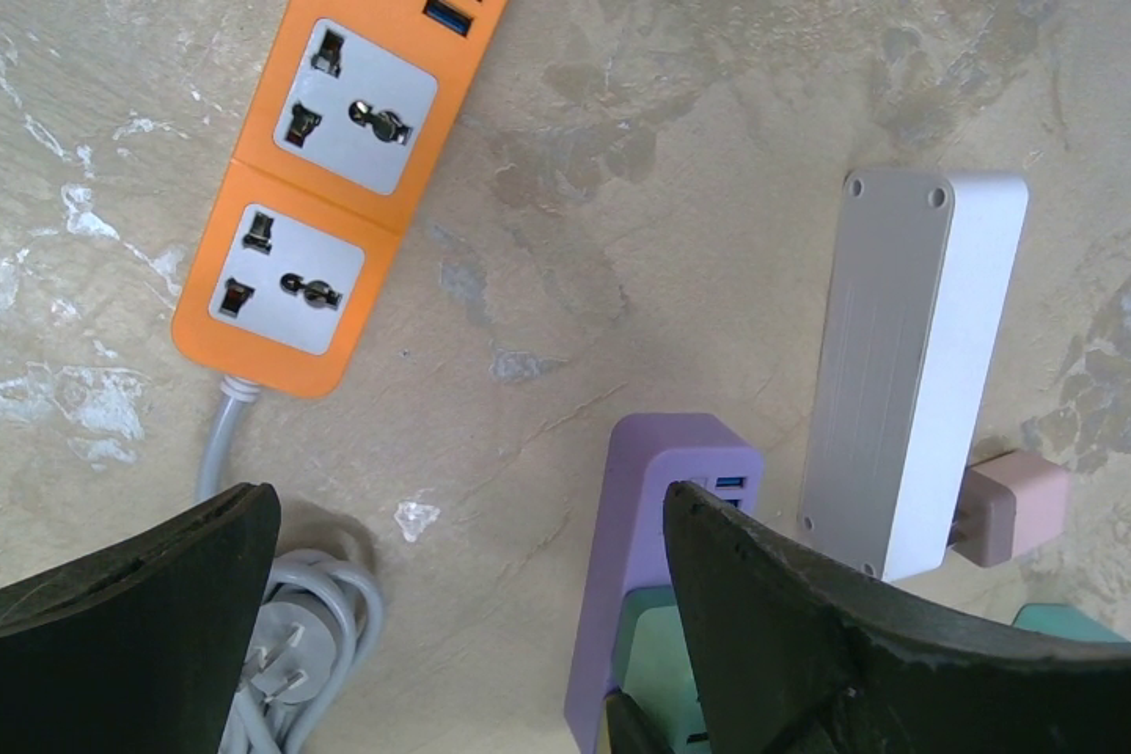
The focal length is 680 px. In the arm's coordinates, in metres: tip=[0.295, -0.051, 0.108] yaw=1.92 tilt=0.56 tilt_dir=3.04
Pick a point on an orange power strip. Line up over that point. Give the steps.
Orange power strip: pixel (374, 62)
Where the gripper would land: (407, 369)
Error right in the image ≈ -0.009 m
Error up in the image ≈ 0.094 m
Image right, in the arm's axes = (cos(yaw), sin(yaw)) = (cos(1.92), sin(1.92)) = (-0.342, 0.940)
Image up, in the arm's axes = (-sin(yaw), cos(yaw)) = (-0.940, -0.342)
Move = error right × image right + error up × image up = -0.009 × (-0.342, 0.940) + 0.094 × (-0.940, -0.342) = (-0.085, -0.041) m
New position = tip + move = (0.295, -0.051) + (-0.085, -0.041) = (0.210, -0.092) m
Distance to move = √((-0.085)² + (-0.041)²) = 0.094 m
Already lined up (within 0.02 m)? 0.094 ≥ 0.02, so no
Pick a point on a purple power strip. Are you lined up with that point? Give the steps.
Purple power strip: pixel (671, 448)
Where the gripper would land: (407, 369)
Error right in the image ≈ 0.089 m
Error up in the image ≈ -0.027 m
Image right, in the arm's axes = (cos(yaw), sin(yaw)) = (cos(1.92), sin(1.92)) = (-0.342, 0.940)
Image up, in the arm's axes = (-sin(yaw), cos(yaw)) = (-0.940, -0.342)
Move = error right × image right + error up × image up = 0.089 × (-0.342, 0.940) + (-0.027) × (-0.940, -0.342) = (-0.005, 0.093) m
New position = tip + move = (0.295, -0.051) + (-0.005, 0.093) = (0.290, 0.042) m
Distance to move = √((-0.005)² + 0.093²) = 0.093 m
Lined up (within 0.02 m)? 0.093 ≥ 0.02, so no
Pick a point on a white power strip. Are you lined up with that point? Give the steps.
White power strip: pixel (930, 223)
Where the gripper would land: (407, 369)
Error right in the image ≈ 0.166 m
Error up in the image ≈ 0.051 m
Image right, in the arm's axes = (cos(yaw), sin(yaw)) = (cos(1.92), sin(1.92)) = (-0.342, 0.940)
Image up, in the arm's axes = (-sin(yaw), cos(yaw)) = (-0.940, -0.342)
Move = error right × image right + error up × image up = 0.166 × (-0.342, 0.940) + 0.051 × (-0.940, -0.342) = (-0.105, 0.139) m
New position = tip + move = (0.295, -0.051) + (-0.105, 0.139) = (0.190, 0.088) m
Distance to move = √((-0.105)² + 0.139²) = 0.174 m
Lined up (within 0.02 m)? 0.174 ≥ 0.02, so no
